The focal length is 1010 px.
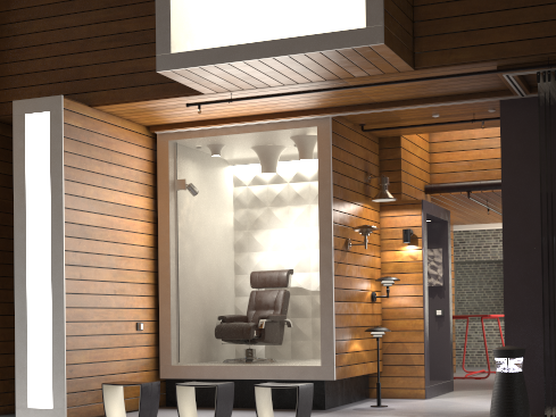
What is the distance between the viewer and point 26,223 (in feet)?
31.5

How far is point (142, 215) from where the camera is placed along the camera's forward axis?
10.8m

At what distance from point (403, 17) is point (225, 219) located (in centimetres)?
448

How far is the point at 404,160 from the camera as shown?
39.3 ft

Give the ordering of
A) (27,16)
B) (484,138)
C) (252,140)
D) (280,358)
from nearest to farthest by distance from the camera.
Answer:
(27,16) < (252,140) < (280,358) < (484,138)

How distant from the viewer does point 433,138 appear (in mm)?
13176

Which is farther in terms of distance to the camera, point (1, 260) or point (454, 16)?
point (1, 260)

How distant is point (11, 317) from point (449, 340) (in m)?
5.48

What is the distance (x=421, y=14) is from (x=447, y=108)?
5.78 feet

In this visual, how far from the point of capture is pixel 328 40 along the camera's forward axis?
26.6 feet

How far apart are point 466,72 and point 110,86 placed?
343 cm

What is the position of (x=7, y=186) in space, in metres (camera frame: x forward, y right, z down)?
(10.58, -2.84, -0.22)

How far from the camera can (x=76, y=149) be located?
31.9 feet

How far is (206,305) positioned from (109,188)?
7.07 ft

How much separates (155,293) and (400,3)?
4286 mm

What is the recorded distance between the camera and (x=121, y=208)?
34.1ft

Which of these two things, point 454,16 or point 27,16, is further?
point 27,16

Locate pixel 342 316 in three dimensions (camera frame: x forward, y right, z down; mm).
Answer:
(10441, 675, 1125)

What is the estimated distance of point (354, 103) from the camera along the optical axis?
10084mm

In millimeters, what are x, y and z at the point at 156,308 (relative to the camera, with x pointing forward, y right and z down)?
(10990, -1336, 1098)

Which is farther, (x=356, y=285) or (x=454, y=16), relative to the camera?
(x=356, y=285)

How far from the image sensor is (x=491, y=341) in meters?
19.0

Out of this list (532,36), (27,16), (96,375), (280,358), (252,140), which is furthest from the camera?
(280,358)
